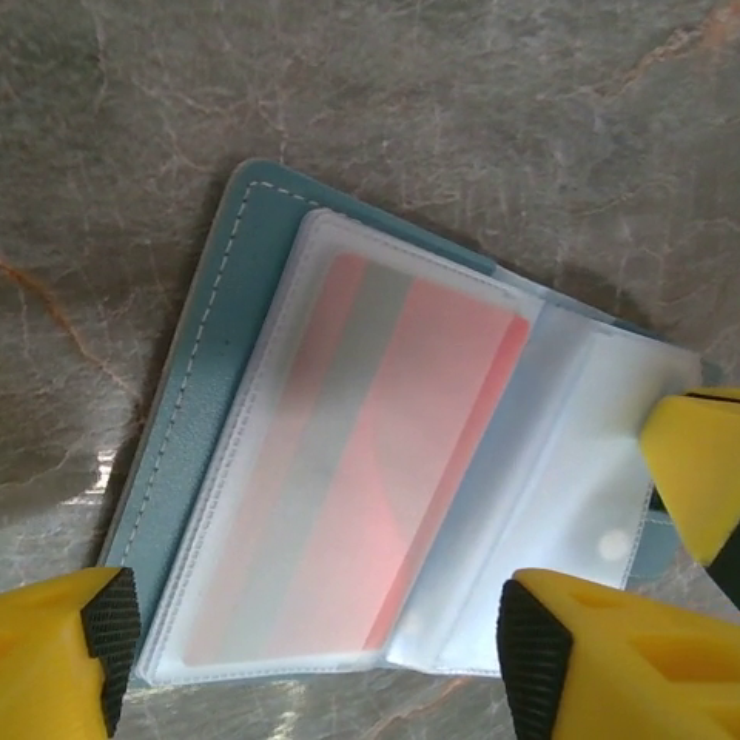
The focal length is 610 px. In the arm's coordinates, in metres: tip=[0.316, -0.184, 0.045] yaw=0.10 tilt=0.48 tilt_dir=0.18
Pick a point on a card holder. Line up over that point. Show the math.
Card holder: pixel (387, 353)
Going straight down, the gripper lands at: (256, 508)
Error right in the image: about 0.028 m
Error up in the image: about 0.026 m
Image right, in the arm's axes = (cos(yaw), sin(yaw)) = (cos(0.10), sin(0.10)) = (0.995, 0.100)
Image up, in the arm's axes = (-sin(yaw), cos(yaw)) = (-0.100, 0.995)
Move = error right * image right + error up * image up = 0.028 * (0.995, 0.100) + 0.026 * (-0.100, 0.995) = (0.025, 0.029) m
Target = tip + move = (0.316, -0.184) + (0.025, 0.029) = (0.341, -0.155) m
Distance to move = sqrt(0.025^2 + 0.029^2) = 0.038 m
Lined up already (within 0.02 m)? 0.038 >= 0.02, so no
